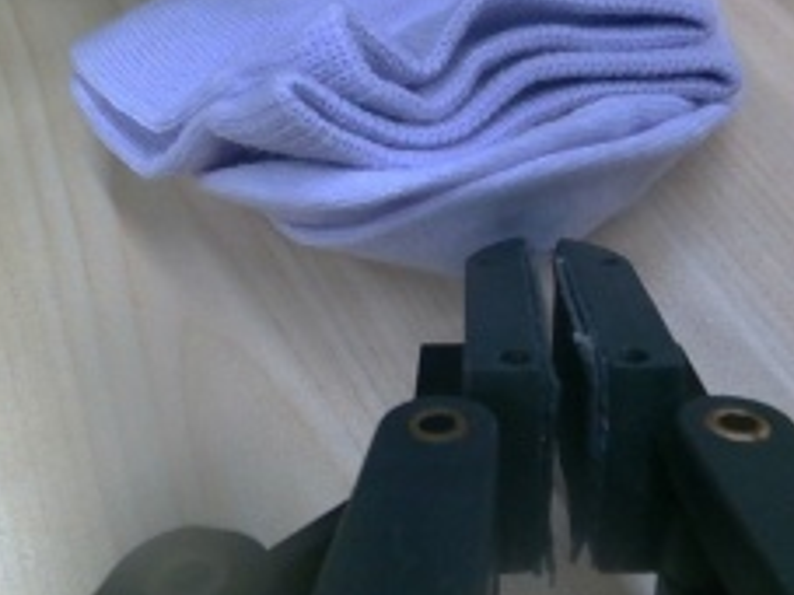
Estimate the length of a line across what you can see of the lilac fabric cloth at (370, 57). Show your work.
Actual size ≈ 9.1 cm
Opposite edges: (75, 57), (732, 57)
Apparent size = 732 − 75 = 657 px
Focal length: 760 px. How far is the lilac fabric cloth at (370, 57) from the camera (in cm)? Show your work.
Distance = focal length × actual size ÷ apparent size = 760 × 9.1 ÷ 657 = 10.5 cm
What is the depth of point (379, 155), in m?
0.094
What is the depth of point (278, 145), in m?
0.093
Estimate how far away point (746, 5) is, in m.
0.142
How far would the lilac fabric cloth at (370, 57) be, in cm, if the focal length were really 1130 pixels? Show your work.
Distance = focal length × actual size ÷ apparent size = 1130 × 9.1 ÷ 657 = 15.7 cm
